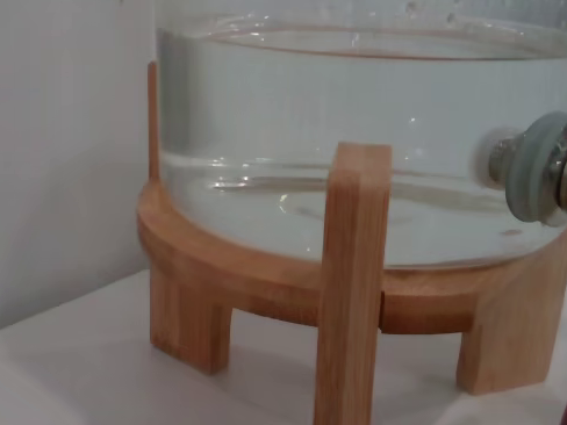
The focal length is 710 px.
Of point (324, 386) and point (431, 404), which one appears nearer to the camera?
point (324, 386)

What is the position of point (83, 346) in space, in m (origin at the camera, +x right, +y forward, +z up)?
(-0.099, 0.350, -0.067)

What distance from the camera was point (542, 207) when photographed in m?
0.206

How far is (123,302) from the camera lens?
1.284ft

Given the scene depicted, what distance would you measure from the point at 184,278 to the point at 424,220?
0.075 m

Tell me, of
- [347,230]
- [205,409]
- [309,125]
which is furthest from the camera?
[205,409]

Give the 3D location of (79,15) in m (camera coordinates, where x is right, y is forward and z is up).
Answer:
(-0.102, 0.352, 0.099)

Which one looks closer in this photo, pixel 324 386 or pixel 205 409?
pixel 324 386

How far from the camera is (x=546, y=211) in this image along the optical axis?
207 mm

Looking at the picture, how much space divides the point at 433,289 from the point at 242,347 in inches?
6.92

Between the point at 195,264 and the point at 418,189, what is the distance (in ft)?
0.231

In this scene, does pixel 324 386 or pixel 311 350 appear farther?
pixel 311 350

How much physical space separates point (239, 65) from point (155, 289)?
16.3 cm

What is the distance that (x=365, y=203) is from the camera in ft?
0.525

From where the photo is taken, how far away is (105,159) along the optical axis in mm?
393

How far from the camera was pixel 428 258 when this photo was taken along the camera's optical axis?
211mm

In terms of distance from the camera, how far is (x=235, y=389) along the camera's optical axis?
32.3cm

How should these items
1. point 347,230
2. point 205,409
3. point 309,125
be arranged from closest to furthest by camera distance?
point 347,230, point 309,125, point 205,409

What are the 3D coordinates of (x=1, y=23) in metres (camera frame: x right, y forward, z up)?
(-0.129, 0.320, 0.087)

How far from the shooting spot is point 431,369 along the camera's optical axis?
0.347m

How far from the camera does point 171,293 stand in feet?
1.080

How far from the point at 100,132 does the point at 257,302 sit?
21.8 cm

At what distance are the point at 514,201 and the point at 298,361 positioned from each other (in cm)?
16.8
